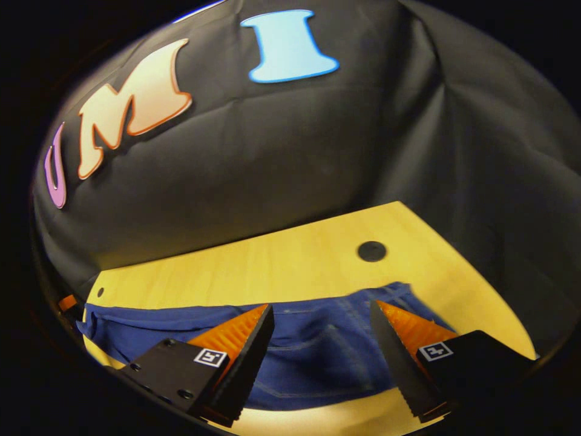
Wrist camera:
**Tell which is farther away: the spot at pixel (267, 93) or the jeans at (308, 345).**
The spot at pixel (267, 93)

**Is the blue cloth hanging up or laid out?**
Laid out flat, slightly wrinkled

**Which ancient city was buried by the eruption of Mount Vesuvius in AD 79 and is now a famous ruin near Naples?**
Pompeii was buried by the eruption.

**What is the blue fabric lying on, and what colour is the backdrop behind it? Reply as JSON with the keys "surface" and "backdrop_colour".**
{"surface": "light wooden table", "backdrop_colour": "black"}

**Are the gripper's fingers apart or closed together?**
The gripper is open, with its two fingers well apart.

**For this image, determine the depth of the spot at pixel (283, 293). Use inches. A rough figure will do. Say it as you would aloud.**
Eleven inches

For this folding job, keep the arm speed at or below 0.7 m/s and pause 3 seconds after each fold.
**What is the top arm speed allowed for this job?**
0.7 m/s

